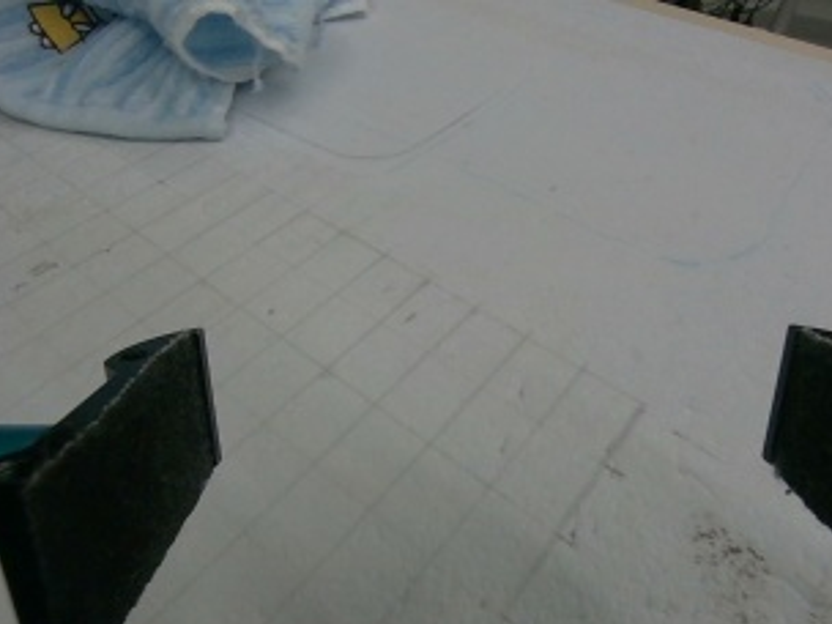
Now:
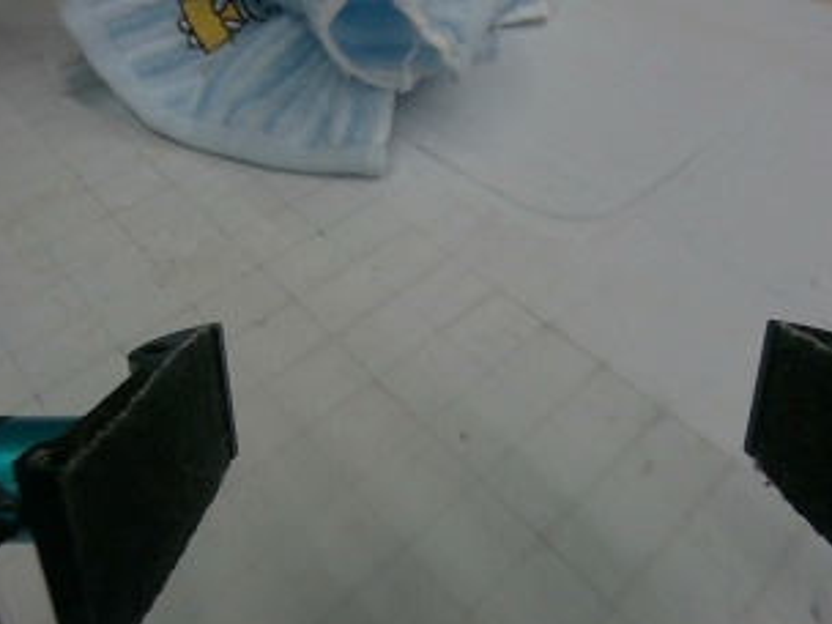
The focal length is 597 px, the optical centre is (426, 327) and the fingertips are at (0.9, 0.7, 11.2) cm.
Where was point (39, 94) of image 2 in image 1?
out of view
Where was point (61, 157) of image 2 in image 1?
out of view
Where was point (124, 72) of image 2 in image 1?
out of view
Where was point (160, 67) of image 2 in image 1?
[14, 64]
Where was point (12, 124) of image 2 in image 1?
out of view
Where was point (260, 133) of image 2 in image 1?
[112, 111]
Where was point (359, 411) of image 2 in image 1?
[187, 302]
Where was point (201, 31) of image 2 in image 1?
[52, 33]
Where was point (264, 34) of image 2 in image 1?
[110, 31]
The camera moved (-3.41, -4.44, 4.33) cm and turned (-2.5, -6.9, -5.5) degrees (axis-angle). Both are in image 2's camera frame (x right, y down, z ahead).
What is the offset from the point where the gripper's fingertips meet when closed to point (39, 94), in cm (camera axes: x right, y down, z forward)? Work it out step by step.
Same point in image 1: out of view, so can't triangulate
Depth ≈ 25.3 cm
Right of the camera ≈ -16.6 cm
Down from the camera ≈ -10.0 cm
From the fingertips = (right, down, depth) − fingertips = (-16.6, -10.0, 25.3) − (0.9, 0.7, 11.2) = (-17.5, -10.7, 14.1) cm
Would closing now pinch that exact spot? no
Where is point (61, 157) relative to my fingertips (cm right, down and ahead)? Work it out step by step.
Same point in image 1: out of view, so can't triangulate
Depth ≈ 22.5 cm
Right of the camera ≈ -13.9 cm
Down from the camera ≈ -6.5 cm
From the fingertips = (right, down, depth) − fingertips = (-13.9, -6.5, 22.5) − (0.9, 0.7, 11.2) = (-14.8, -7.2, 11.3) cm
Would closing now pinch that exact spot? no
